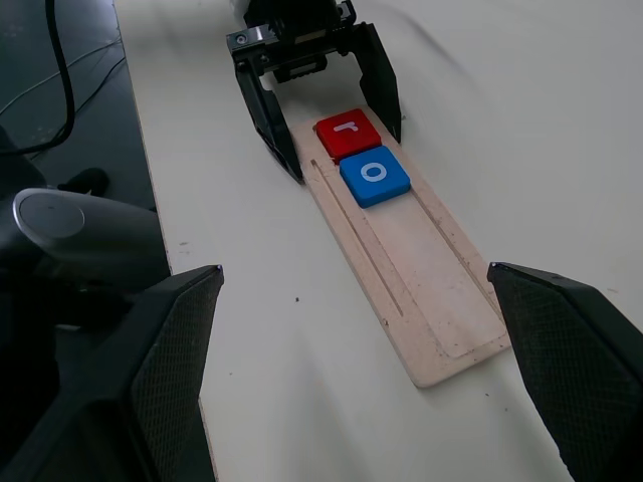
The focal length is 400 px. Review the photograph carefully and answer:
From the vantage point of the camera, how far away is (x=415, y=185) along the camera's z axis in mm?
226

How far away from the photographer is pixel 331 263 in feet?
0.70

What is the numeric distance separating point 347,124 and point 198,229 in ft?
0.37

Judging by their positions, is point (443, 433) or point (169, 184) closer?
point (443, 433)

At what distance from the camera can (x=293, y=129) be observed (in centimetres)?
25.6

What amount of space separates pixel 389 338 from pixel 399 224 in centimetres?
6.4

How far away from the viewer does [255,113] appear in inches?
9.18

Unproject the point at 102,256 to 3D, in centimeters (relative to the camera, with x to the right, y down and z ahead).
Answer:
(-22.3, 1.5, 41.0)

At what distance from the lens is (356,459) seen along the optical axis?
167 mm

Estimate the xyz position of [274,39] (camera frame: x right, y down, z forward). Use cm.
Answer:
(-2.4, -11.7, 22.6)

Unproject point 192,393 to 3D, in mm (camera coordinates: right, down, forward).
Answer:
(-25, 31, 81)

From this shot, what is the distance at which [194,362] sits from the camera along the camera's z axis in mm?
82

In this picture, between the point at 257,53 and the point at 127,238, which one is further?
the point at 127,238

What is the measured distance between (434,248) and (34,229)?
337mm

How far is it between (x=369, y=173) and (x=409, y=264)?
0.06m

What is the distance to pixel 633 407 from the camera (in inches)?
2.27

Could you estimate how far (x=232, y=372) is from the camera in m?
0.19

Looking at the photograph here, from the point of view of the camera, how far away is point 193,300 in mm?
83

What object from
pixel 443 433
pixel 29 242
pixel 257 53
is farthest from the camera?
pixel 29 242

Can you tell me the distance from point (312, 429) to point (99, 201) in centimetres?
35.9

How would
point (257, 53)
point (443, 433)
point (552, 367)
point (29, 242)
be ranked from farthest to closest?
point (29, 242) > point (257, 53) > point (443, 433) > point (552, 367)

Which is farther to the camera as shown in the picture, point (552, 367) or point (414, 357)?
point (414, 357)

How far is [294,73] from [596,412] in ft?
0.80
